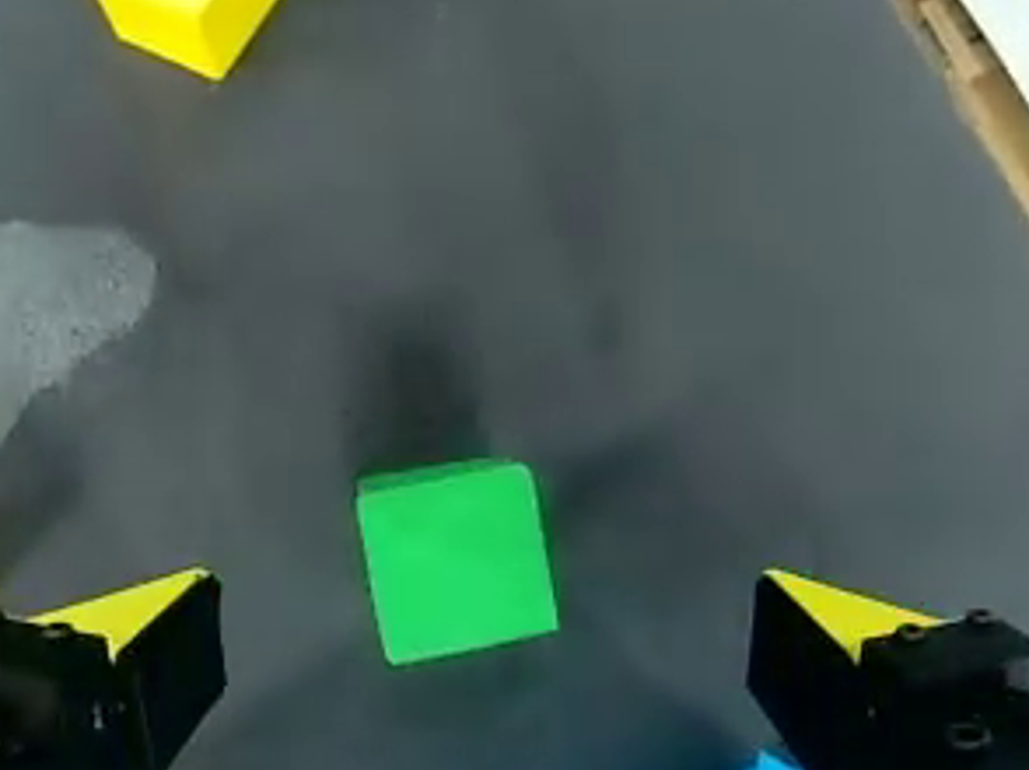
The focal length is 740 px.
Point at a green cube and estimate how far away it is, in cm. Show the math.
Location: (460, 565)
Edges: (369, 575), (549, 545)
Span in the image = sqrt((549 - 369)^2 + (575 - 545)^2) = 182 px
True span: about 3.0 cm
Distance from the camera = focal length * true span / span in the image = 740 * 3.0 / 182 = 12.2 cm
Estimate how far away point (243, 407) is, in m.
0.141
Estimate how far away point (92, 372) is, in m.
0.135
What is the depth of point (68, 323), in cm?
13.6
